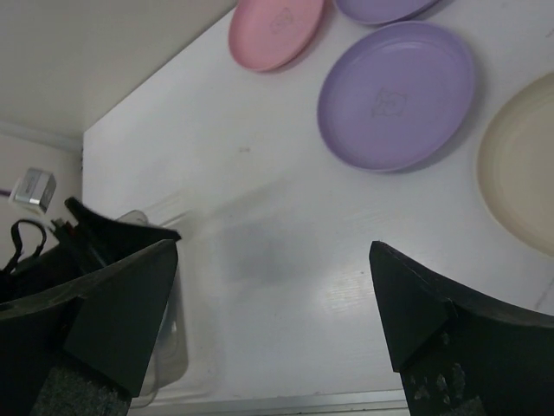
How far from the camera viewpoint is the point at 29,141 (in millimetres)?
880

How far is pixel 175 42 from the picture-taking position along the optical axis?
2.381 feet

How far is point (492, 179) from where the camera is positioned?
1.193 feet

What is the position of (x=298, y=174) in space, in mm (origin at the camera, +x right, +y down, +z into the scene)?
(20, -46, 512)

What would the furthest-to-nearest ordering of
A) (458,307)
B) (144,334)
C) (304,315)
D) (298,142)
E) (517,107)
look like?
(298,142), (304,315), (517,107), (144,334), (458,307)

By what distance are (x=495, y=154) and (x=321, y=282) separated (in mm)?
258

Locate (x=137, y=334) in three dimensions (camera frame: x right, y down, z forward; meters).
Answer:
(-0.049, 0.043, 0.112)

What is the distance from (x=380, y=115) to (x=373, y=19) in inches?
5.81

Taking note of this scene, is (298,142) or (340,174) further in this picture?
(298,142)

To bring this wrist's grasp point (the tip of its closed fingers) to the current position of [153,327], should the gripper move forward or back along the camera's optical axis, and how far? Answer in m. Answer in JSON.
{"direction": "back", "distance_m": 0.024}

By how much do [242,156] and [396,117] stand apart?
0.858ft

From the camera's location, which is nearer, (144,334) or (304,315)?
(144,334)

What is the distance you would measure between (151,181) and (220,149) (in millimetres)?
200

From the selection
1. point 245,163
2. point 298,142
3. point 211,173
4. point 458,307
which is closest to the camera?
point 458,307

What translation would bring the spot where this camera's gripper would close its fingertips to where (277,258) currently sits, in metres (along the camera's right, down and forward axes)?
(-0.005, 0.060, 0.358)

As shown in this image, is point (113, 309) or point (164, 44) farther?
point (164, 44)

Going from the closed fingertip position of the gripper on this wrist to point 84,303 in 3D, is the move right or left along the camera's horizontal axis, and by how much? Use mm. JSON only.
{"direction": "left", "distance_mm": 43}

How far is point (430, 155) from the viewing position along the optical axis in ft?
1.34

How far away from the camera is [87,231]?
0.36m

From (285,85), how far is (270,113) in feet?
0.17

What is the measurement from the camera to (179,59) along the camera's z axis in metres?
0.74

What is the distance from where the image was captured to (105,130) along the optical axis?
2.874 ft

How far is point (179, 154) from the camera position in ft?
2.24

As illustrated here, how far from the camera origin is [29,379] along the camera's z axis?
0.07m

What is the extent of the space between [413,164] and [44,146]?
952 mm

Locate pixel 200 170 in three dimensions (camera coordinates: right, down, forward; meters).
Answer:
(-0.159, -0.066, 0.639)

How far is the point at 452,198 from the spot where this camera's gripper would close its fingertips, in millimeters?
312
